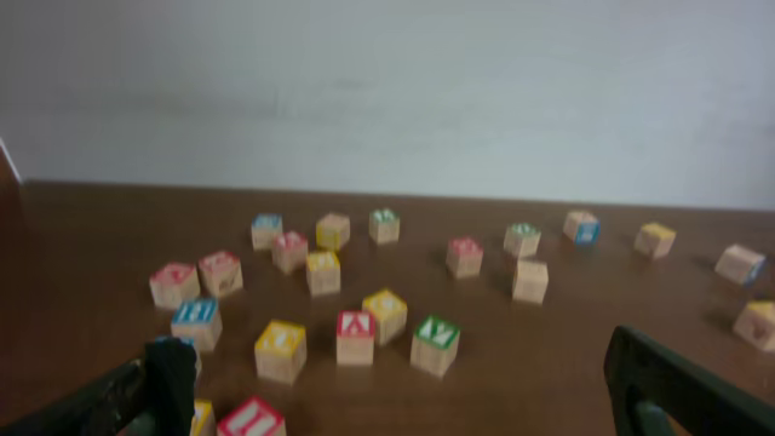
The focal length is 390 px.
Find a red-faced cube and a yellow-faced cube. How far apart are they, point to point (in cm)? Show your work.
Red-faced cube: pixel (464, 250), depth ≈ 43.8 cm
Yellow-faced cube: pixel (281, 344), depth ≈ 29.9 cm
Difference across the image ≈ 17.7 cm
Depth difference = 43.8 - 29.9 = 13.9 cm
Distance = √(difference across the image² + depth difference²) = √(17.7² + 13.9²) = 22.5 cm
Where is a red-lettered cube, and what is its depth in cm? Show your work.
Location: (254, 419)
Edge pixels: (228, 416), (281, 416)
Size in pixels = 281 - 228 = 53 px
Physical size ≈ 3.3 cm
Depth = focal length × physical size / size in pixels = 390 × 3.3 / 53 = 24.3 cm
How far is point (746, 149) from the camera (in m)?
0.611
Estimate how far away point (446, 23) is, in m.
0.526
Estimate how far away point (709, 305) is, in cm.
42.0
